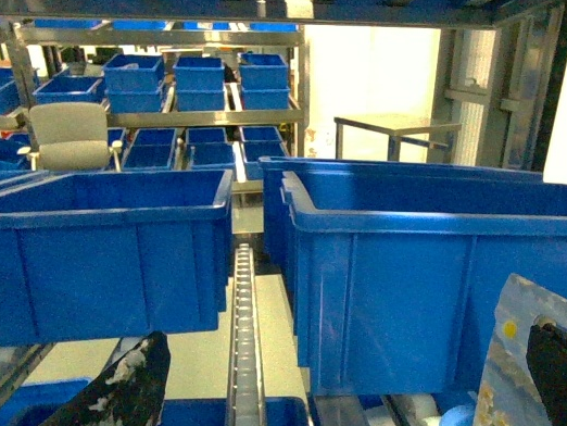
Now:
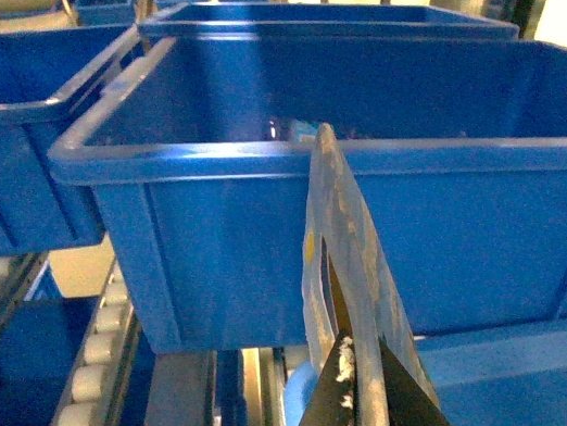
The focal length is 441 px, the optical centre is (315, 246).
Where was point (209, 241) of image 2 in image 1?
[388, 286]
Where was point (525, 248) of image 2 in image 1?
out of view
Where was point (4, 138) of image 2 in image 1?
[174, 232]
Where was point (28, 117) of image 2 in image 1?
[196, 216]
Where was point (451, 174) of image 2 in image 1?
[563, 238]
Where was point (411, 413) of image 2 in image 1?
on the gripper
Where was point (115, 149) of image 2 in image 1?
[342, 211]
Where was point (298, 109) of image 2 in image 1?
hidden
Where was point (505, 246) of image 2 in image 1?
out of view
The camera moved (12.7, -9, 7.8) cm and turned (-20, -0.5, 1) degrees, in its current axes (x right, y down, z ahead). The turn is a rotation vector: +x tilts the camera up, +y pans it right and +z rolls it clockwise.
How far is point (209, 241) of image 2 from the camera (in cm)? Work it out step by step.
In image 1: (388, 286)
Lens distortion: small
With the camera's turn undone = (388, 286) rotated by (20, 0.5, -1) degrees = (394, 128)
Parallax in x = 394 - 209 = 185 px
Pixels from centre = 394 - 315 = 79 px
Depth = (focal length · move right - pixels from centre · move ahead) / parallax = (441 · 12.7 - 79 · 7.8) / 185 = (5600.7 - 616.2) / 185 = 4984.5 / 185 = 26.9 cm
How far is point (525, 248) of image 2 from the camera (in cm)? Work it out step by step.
In image 1: out of view, so can't triangulate
Depth by eye ≈ 30.5 cm
